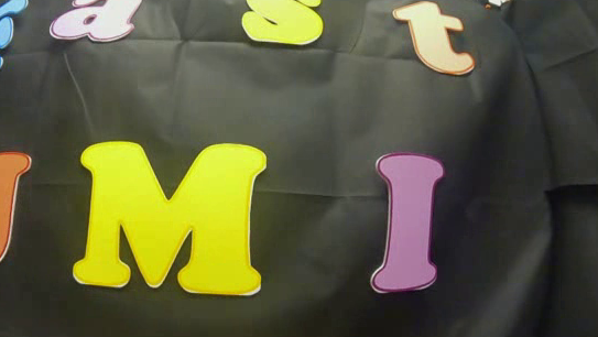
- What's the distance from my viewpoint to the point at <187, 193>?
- 62.5 centimetres.
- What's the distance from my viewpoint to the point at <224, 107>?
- 70.5 centimetres.
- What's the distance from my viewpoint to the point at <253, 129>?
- 70.0 centimetres.
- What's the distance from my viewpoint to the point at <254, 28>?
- 79.4 centimetres.
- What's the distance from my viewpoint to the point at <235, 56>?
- 75.2 centimetres.
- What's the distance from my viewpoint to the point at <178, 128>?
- 66.8 centimetres.
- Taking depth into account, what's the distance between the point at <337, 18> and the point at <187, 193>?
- 63.0 centimetres.
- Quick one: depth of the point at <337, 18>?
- 84.9 centimetres.
